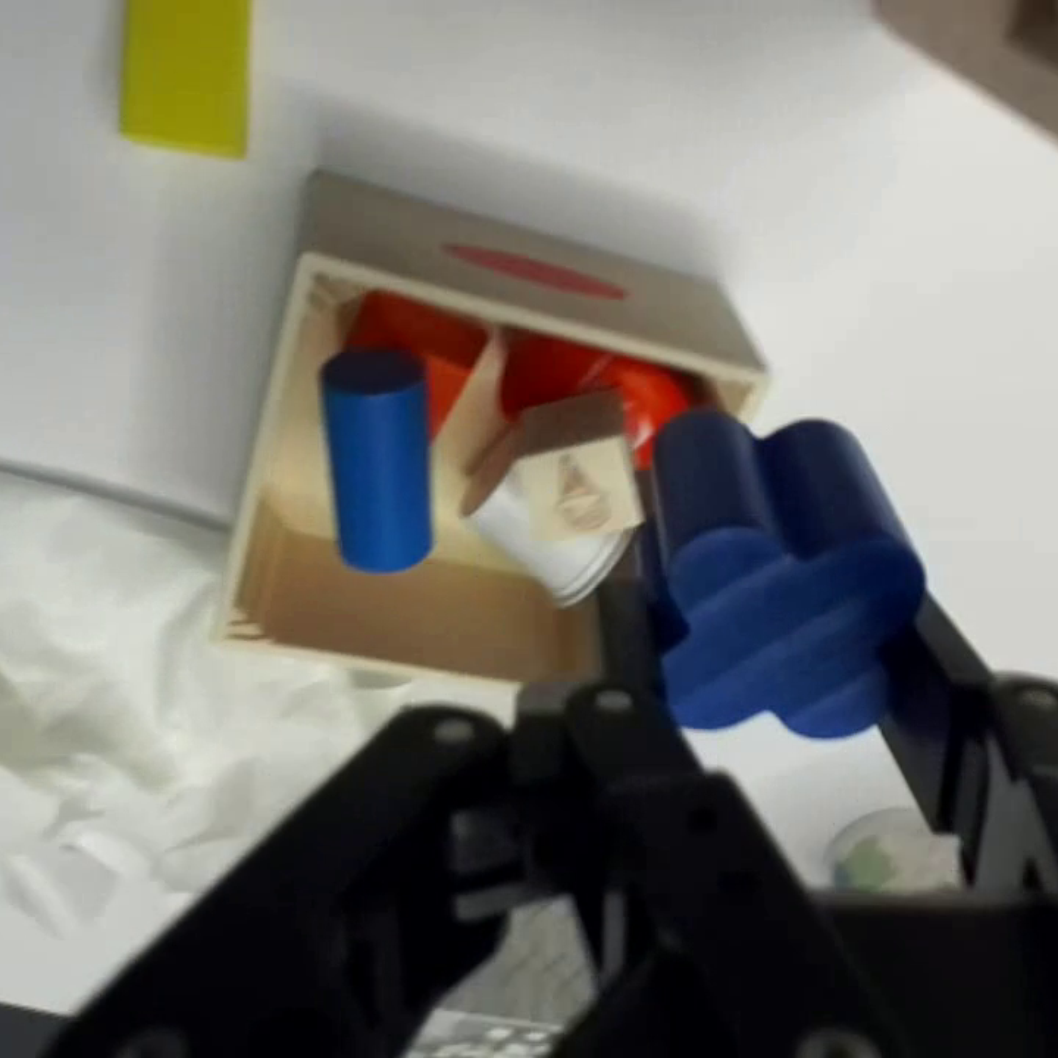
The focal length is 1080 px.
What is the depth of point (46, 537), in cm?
35.9
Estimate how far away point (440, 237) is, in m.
0.300
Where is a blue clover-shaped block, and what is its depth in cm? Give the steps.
Pixel: (791, 575)
Opposite edges: (654, 565), (924, 586)
Apparent size = √((924 − 654)² + (586 − 565)²) = 271 px
True size ≈ 3.7 cm
Distance from the camera = focal length × true size ÷ apparent size = 1080 × 3.7 ÷ 271 = 14.7 cm
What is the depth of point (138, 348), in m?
0.339
